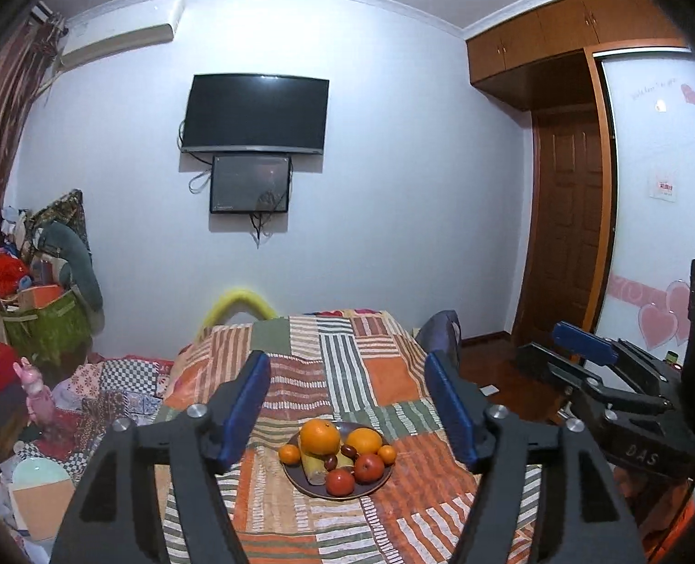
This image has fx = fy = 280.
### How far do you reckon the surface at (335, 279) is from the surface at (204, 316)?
77 centimeters

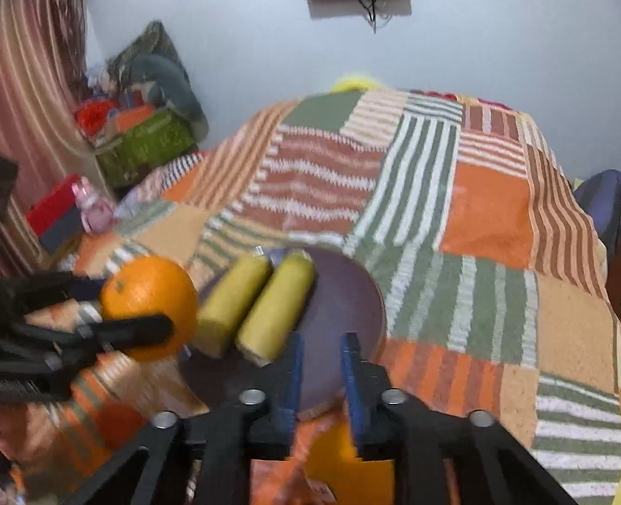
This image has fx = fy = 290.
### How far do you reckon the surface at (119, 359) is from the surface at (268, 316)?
19 centimeters

